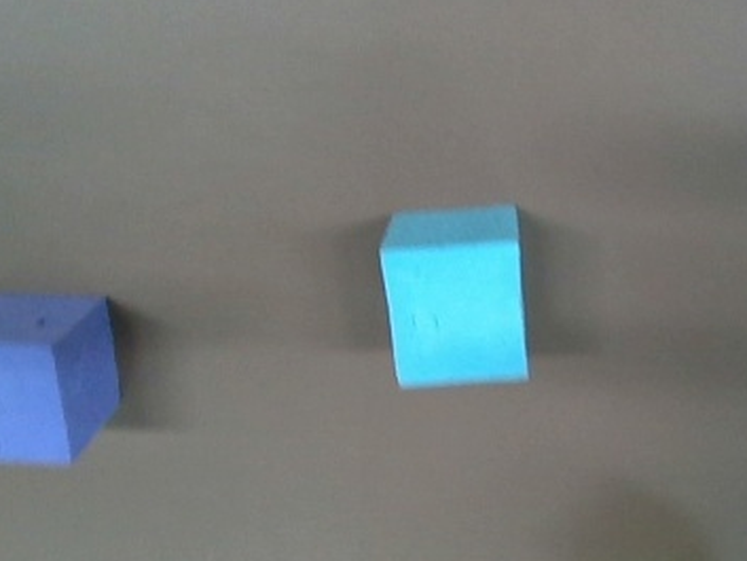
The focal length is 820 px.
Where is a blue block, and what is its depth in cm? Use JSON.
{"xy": [17, 379], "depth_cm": 35.6}
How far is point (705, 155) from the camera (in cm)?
38.2
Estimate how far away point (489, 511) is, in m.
0.454
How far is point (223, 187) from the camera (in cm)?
38.6
